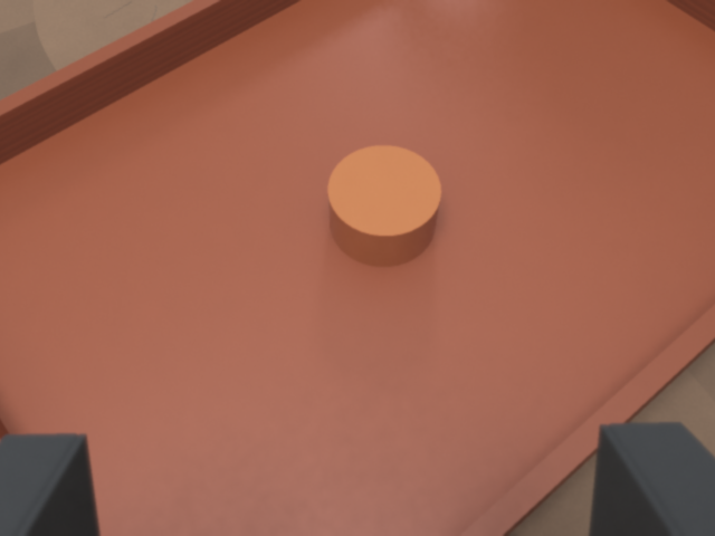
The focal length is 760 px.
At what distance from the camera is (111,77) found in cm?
25.3

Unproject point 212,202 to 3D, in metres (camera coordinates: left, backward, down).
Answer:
(0.046, -0.239, -0.021)

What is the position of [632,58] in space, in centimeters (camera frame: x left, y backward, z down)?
(-9.8, -27.3, -7.5)

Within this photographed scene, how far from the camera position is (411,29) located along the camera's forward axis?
0.281 metres

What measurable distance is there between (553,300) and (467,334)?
0.028 m

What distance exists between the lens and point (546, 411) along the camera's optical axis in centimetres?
20.4

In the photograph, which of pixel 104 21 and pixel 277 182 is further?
pixel 104 21

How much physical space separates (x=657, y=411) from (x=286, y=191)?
126 millimetres

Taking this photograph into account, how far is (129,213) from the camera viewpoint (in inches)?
9.33

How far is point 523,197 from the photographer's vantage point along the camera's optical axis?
241 millimetres

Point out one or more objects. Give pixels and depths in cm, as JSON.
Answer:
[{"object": "cap", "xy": [383, 206], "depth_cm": 21.8}, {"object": "tray", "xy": [305, 361], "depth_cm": 21.1}]

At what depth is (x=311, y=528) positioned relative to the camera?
188 mm

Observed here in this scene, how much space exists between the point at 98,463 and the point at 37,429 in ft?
0.066

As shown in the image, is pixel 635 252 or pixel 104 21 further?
pixel 104 21

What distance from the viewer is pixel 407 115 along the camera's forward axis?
259 mm

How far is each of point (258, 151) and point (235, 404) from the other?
0.290 feet

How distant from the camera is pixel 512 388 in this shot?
207 millimetres

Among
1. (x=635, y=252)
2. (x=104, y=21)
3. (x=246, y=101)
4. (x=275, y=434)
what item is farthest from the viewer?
(x=104, y=21)
